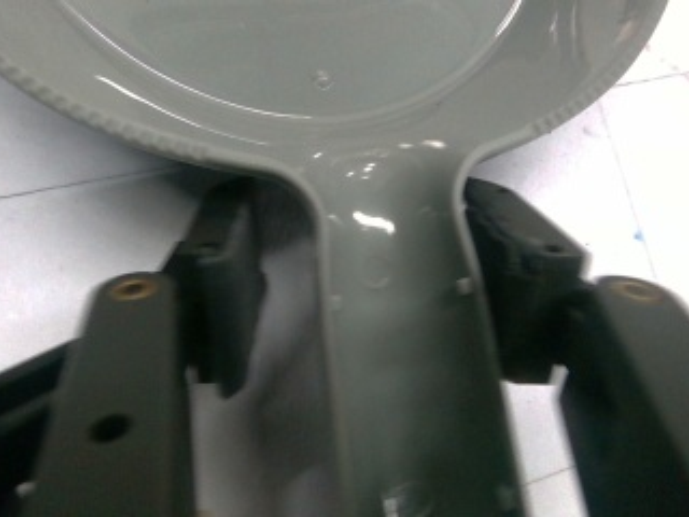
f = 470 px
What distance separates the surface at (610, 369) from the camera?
Around 0.062 m.
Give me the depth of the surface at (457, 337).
0.083 m or so.
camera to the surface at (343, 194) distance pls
About 0.096 m.
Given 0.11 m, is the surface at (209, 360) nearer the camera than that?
Yes.
